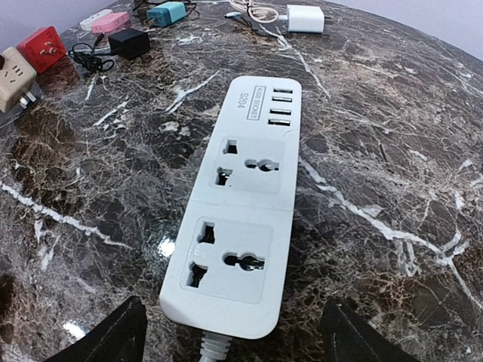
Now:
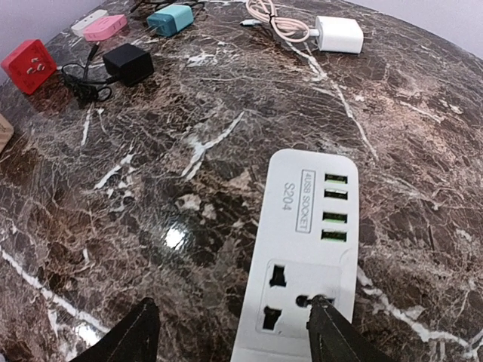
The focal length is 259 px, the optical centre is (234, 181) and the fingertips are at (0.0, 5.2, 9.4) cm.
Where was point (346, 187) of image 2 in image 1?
[291, 95]
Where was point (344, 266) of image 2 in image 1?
[287, 140]
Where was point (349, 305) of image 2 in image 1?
[291, 168]
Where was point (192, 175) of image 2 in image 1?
[173, 110]
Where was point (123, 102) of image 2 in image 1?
[123, 70]
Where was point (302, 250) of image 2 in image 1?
[251, 130]
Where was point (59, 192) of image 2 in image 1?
[61, 133]
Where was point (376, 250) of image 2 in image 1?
[329, 157]
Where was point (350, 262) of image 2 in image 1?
[292, 138]
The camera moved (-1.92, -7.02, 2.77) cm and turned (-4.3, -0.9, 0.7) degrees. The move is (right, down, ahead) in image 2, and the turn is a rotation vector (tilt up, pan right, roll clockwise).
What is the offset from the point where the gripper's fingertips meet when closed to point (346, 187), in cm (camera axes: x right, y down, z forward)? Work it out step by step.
Same point in image 1: (291, 95)
Lens distortion: small
With the camera's turn undone = (291, 95) rotated by (4.3, 0.9, -0.7) degrees = (296, 72)
Disparity in y = 72 - 187 = -115 px
Pixels from centre = 72 - 181 = -109 px
Depth = (focal length * move down - pixels from centre * move ahead) / disparity = (259 * (-7.02) - (-109) * 2.77) / (-115) = (-1818.18 - (-301.93)) / (-115) = -1516.25 / (-115) = 13.2 cm
Right of the camera ~ 6.1 cm
Down from the camera ~ 0.3 cm
From the fingertips = (right, down, depth) - fingertips = (6.1, 0.3, 13.2) - (0.0, 5.2, 9.4) = (6.1, -4.9, 3.8) cm
Is that point where the fingertips would close? no
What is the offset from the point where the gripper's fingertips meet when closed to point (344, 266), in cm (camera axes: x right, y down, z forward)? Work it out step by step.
Same point in image 1: (287, 140)
Lens distortion: large, but it mostly cancels out here
With the camera's turn undone = (287, 140) rotated by (4.3, 0.9, -0.7) degrees = (291, 119)
Disparity in y = 119 - 266 = -147 px
Pixels from centre = 119 - 181 = -62 px
Depth = (focal length * move down - pixels from centre * move ahead) / disparity = (259 * (-7.02) - (-62) * 2.77) / (-147) = (-1818.18 - (-171.74)) / (-147) = -1646.44 / (-147) = 11.2 cm
Right of the camera ~ 5.3 cm
Down from the camera ~ 4.1 cm
From the fingertips = (right, down, depth) - fingertips = (5.3, 4.1, 11.2) - (0.0, 5.2, 9.4) = (5.3, -1.1, 1.8) cm
Is that point where the fingertips would close? no
